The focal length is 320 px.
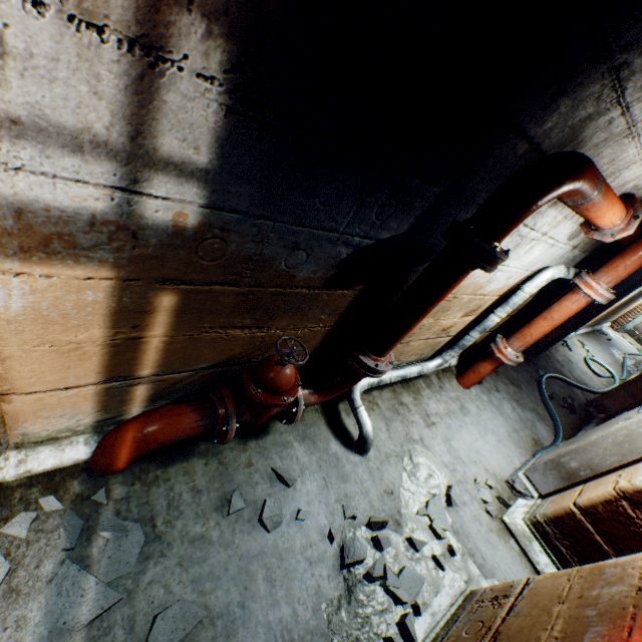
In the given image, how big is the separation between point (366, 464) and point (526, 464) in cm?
202

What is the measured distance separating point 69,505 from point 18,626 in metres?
0.44

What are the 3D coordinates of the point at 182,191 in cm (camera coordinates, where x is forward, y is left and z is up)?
(95, 41, 38)

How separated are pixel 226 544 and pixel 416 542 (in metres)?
1.35

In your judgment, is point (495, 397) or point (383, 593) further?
point (495, 397)

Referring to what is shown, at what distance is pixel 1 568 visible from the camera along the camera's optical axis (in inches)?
52.1

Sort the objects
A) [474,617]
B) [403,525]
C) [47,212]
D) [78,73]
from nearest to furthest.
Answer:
[78,73]
[47,212]
[474,617]
[403,525]

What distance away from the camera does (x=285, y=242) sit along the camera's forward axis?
4.27ft

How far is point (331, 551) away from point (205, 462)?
98cm

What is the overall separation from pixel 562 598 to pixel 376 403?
1819 millimetres

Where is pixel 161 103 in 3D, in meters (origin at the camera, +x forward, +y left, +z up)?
(0.77, 0.38, 0.52)

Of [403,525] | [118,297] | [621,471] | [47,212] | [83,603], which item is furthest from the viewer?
[621,471]

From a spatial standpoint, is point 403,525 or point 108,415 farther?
point 403,525

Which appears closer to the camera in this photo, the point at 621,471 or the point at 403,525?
the point at 403,525

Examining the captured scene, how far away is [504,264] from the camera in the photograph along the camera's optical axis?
8.50 ft

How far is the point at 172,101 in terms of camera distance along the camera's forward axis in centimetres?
77

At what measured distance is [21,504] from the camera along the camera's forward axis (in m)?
1.52

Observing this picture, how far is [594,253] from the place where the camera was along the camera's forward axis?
359 cm

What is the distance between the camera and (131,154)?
0.82 meters

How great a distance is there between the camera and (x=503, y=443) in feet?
12.3

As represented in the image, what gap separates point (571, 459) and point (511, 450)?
2.82ft

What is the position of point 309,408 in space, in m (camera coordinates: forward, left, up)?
(2.72, 0.10, -0.74)

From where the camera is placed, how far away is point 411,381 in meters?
3.70
